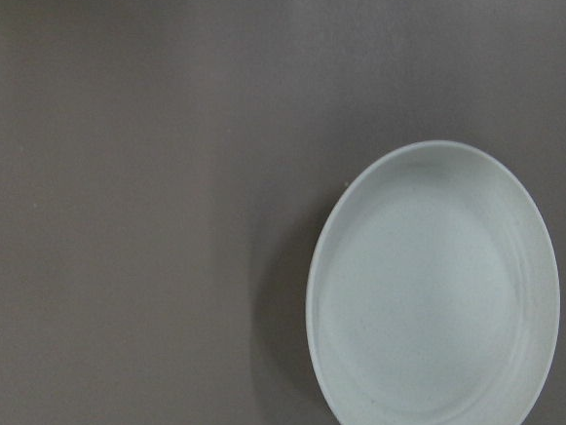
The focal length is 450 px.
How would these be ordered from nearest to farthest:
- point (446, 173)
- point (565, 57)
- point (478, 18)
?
1. point (446, 173)
2. point (478, 18)
3. point (565, 57)

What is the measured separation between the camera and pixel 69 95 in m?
0.228

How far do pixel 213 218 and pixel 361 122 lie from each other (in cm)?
11.9

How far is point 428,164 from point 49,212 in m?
0.228

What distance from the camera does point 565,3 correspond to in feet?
1.279

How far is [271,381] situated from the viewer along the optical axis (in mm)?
260

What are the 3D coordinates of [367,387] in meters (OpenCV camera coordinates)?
(0.053, 0.109, 0.281)

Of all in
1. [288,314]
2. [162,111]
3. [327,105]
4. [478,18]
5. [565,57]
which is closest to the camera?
[162,111]

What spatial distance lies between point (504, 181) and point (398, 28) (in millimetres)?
128

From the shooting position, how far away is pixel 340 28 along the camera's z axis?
29.6cm

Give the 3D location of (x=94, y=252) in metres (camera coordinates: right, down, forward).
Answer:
(-0.095, 0.020, 0.227)

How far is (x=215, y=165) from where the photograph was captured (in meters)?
0.256

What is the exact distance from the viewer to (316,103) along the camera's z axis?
28.5 cm

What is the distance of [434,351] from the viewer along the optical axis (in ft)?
1.001

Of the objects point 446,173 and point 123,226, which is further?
point 446,173

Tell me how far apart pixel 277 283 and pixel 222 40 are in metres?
0.144

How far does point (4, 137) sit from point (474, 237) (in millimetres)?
297

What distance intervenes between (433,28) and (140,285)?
0.265 m

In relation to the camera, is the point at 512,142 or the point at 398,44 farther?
the point at 512,142

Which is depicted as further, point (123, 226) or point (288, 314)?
point (288, 314)

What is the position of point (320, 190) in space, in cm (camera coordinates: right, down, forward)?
(2.3, -1.4, 28.3)

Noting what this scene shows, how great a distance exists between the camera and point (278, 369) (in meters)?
0.263

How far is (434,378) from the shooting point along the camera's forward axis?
11.95 inches
